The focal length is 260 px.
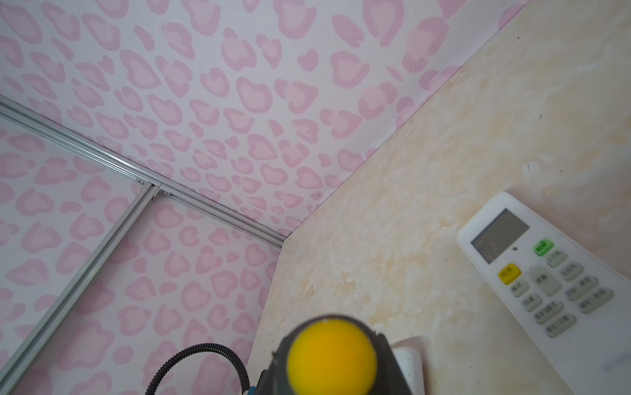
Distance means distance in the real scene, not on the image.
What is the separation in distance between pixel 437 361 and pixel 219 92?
0.544 m

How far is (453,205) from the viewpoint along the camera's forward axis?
25.9 centimetres

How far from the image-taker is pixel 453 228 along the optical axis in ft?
0.805

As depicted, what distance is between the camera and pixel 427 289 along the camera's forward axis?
0.791 feet

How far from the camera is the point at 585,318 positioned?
0.404ft

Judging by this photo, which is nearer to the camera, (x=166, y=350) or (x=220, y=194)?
(x=166, y=350)

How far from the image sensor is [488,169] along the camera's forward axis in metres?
0.239

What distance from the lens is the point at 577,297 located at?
12.9 centimetres

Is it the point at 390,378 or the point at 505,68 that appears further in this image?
the point at 505,68

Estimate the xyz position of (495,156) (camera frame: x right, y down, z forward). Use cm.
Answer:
(17.5, -3.7, 23.9)

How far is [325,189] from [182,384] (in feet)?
1.766

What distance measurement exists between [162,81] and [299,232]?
434 mm

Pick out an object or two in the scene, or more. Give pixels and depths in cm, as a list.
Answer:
- black-handled screwdriver (331, 362): 6.1 cm

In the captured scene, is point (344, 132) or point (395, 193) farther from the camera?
point (344, 132)

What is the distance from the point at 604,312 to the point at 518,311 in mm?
40

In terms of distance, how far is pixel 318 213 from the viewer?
0.632 meters

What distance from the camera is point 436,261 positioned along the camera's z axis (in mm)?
246

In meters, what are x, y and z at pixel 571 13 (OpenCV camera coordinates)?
(0.245, -0.165, 0.235)
